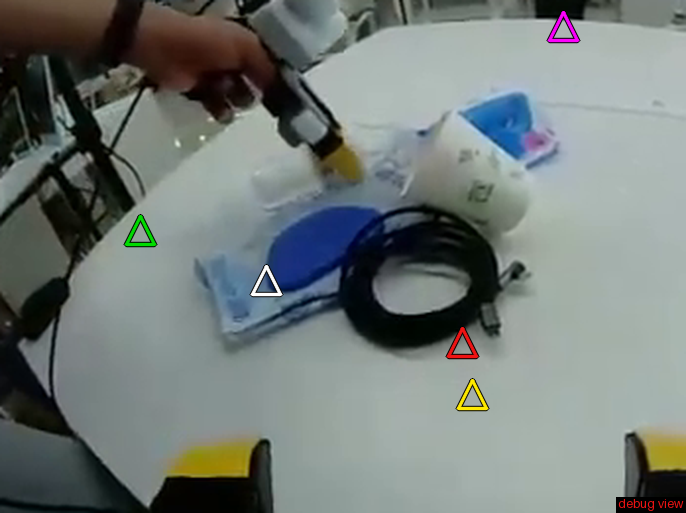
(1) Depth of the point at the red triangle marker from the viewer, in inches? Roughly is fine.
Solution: That's 10 inches.
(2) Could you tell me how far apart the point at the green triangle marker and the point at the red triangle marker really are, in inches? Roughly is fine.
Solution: 18 inches
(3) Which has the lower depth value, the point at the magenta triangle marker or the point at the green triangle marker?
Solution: The point at the green triangle marker is closest.
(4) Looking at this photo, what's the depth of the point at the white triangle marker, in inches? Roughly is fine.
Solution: The depth is 13 inches.
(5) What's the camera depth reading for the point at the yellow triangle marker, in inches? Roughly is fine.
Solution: About 8 inches from the camera.
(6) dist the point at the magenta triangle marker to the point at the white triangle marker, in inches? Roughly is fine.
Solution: Estimated: 36 inches.
